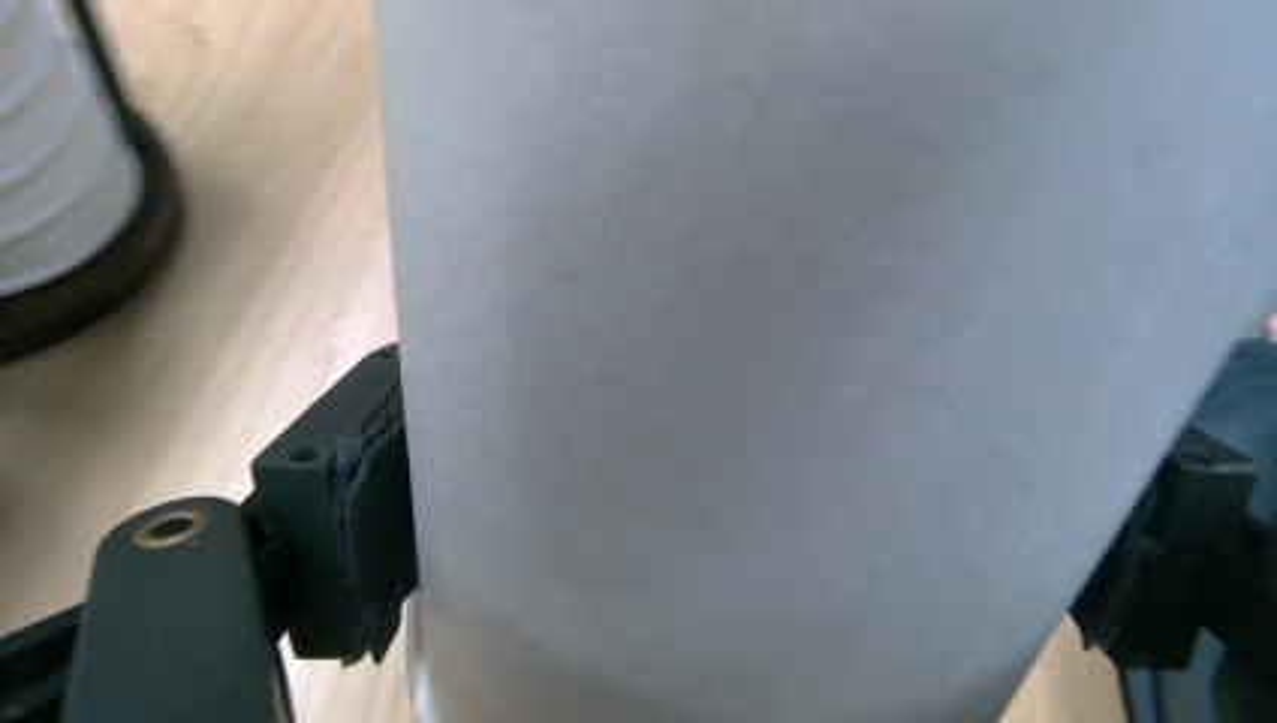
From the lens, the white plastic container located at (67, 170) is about 16.1 centimetres away.
